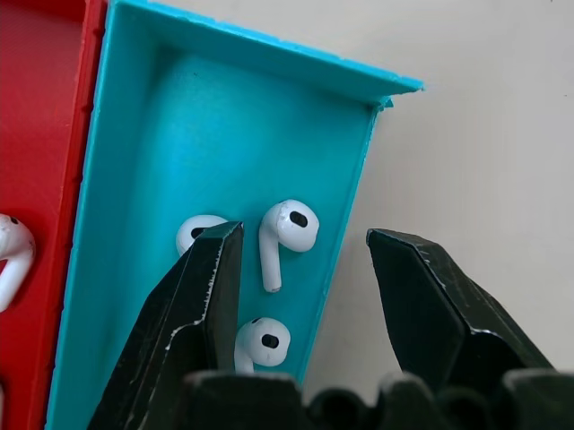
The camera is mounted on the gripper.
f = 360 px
What's nearer the camera in this picture, the point at (80,107) or the point at (37,167)? Answer in a sentence.

The point at (80,107) is nearer the lens.

Depth reading at the point at (227,150)? Tell me briefly.

Roughly 11.1 cm.

Looking at this photo, what's the depth of the point at (387,314)? Tell me briefly.

9.5 cm from the camera.

The point at (234,260) further away than the point at (312,276)? Return a boolean.

False

Depth estimate for the point at (513,329), please. Tell me briefly.

Around 6.1 cm.

